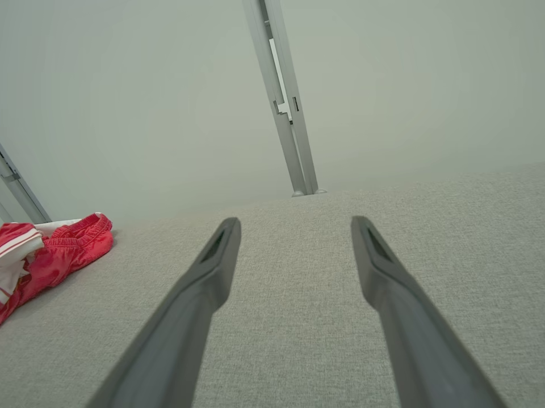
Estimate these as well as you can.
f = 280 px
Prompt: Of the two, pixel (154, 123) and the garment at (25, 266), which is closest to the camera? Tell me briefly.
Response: Of pixel (154, 123) and the garment at (25, 266), the camera is closer to the garment at (25, 266).

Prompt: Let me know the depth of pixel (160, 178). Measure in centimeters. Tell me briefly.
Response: Along the camera's viewing axis, pixel (160, 178) is 92.2 cm out.

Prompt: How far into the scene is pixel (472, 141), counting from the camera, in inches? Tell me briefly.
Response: Pixel (472, 141) sits 26.0 in from the camera.

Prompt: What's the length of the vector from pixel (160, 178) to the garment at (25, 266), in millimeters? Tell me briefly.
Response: The Euclidean distance from pixel (160, 178) to the garment at (25, 266) measures 536 mm.

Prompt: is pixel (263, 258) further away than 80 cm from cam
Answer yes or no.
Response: no

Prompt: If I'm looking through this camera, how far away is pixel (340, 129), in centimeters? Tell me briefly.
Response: The depth of pixel (340, 129) is 71.5 cm.

